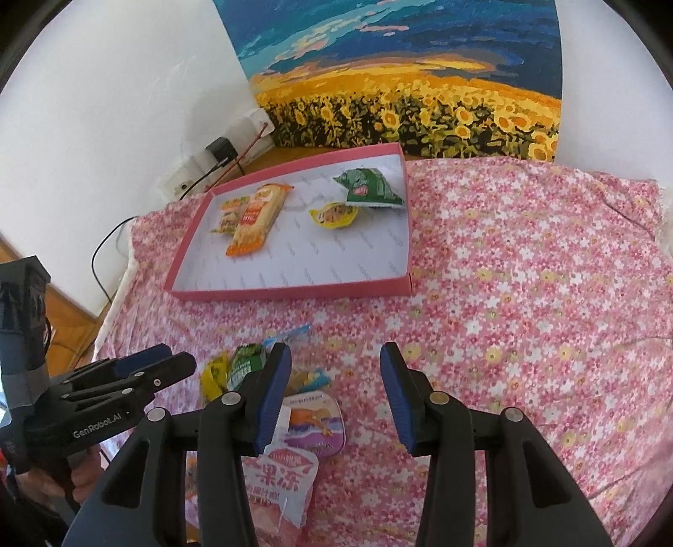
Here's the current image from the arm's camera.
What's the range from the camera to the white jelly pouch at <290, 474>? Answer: 12.0 centimetres.
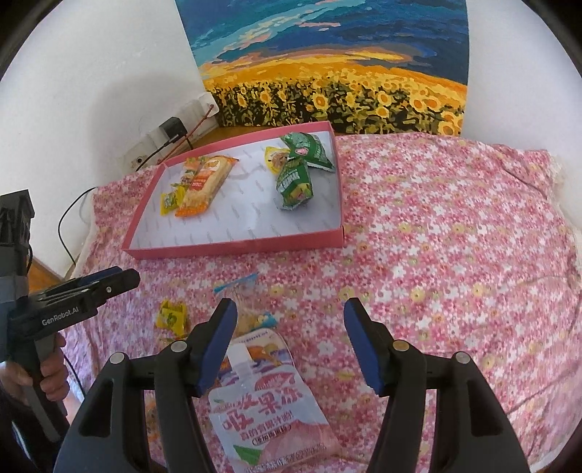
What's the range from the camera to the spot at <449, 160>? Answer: 22.4 centimetres.
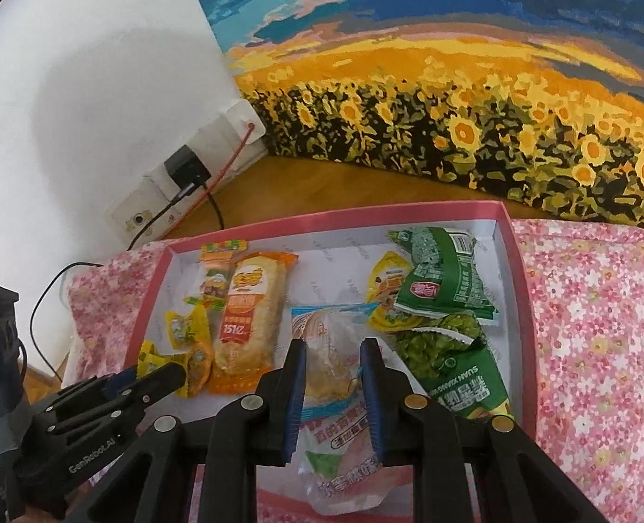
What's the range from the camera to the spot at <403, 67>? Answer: 18.0 centimetres.
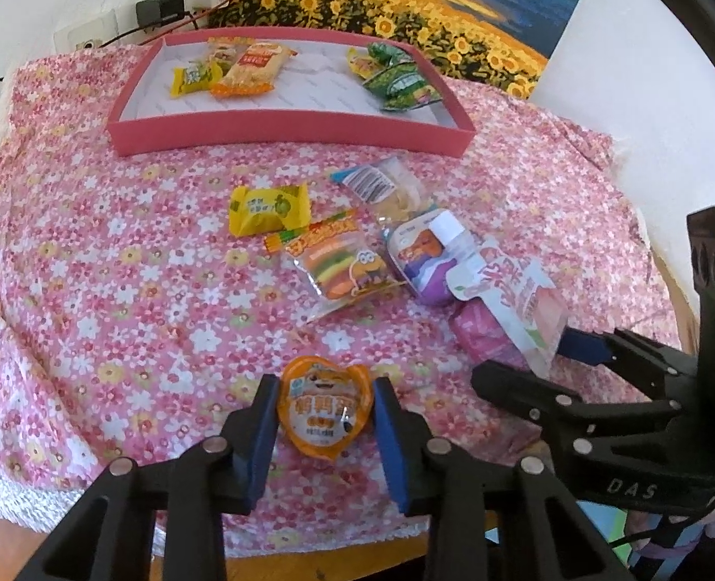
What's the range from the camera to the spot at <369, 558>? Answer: 11.4 centimetres.
